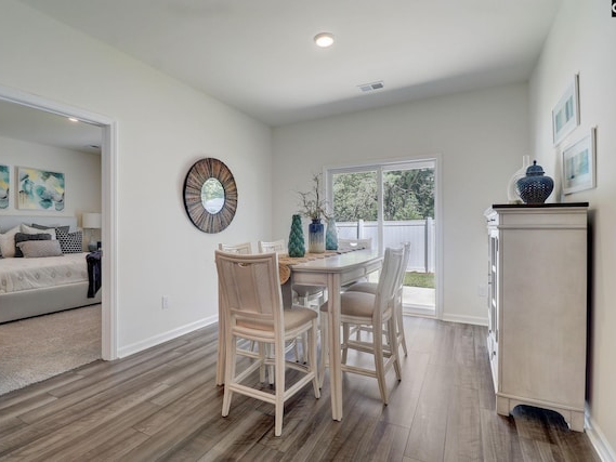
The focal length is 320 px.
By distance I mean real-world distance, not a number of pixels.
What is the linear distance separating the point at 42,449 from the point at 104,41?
2.85m

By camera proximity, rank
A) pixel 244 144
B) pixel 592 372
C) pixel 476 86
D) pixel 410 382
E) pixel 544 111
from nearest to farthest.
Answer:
1. pixel 592 372
2. pixel 410 382
3. pixel 544 111
4. pixel 476 86
5. pixel 244 144

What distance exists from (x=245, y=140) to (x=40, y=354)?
3.21 meters

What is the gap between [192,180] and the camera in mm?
3468

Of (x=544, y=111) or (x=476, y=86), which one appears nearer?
(x=544, y=111)

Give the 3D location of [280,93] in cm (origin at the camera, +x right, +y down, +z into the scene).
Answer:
(-32, -158, 372)

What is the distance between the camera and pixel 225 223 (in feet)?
13.1

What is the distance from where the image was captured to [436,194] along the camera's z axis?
12.8 feet

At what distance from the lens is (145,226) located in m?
3.00

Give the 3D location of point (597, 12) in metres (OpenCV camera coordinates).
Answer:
(1.46, -1.11, 1.69)

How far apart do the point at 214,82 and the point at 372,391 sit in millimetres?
3252

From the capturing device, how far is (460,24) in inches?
96.9

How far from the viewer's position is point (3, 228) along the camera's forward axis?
5094 mm

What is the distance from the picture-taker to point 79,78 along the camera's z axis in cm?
246

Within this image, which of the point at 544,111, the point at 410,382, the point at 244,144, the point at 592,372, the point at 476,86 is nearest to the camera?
the point at 592,372

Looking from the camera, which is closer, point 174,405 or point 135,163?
point 174,405

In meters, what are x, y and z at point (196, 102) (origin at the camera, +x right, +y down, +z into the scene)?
(-1.24, -1.43, 3.57)

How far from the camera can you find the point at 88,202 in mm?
6373

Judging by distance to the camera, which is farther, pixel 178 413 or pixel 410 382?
pixel 410 382

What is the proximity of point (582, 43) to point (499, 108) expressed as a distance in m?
1.81

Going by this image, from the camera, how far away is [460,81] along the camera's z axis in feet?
11.4

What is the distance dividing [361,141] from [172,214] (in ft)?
8.39

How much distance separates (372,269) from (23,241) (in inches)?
213
